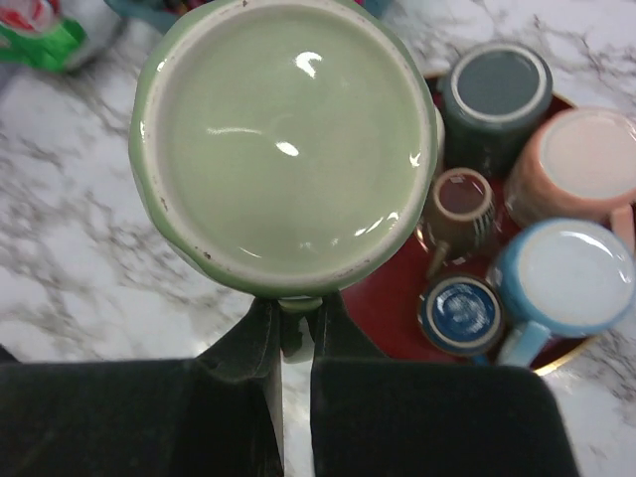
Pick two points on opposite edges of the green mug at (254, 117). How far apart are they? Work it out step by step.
Real size ≈ 7.6 cm
Edge pixels: (164, 37), (400, 246)
Apparent size = √((400 - 164)² + (246 - 37)²) = 315 px
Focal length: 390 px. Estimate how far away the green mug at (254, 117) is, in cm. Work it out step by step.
Distance = focal length × real size / apparent size = 390 × 7.6 / 315 = 9.4 cm
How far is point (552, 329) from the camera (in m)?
0.263
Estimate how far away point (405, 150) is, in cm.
10.1
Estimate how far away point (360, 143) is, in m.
0.100
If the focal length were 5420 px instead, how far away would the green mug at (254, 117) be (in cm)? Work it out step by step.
Distance = focal length × real size / apparent size = 5420 × 7.6 / 315 = 130.8 cm
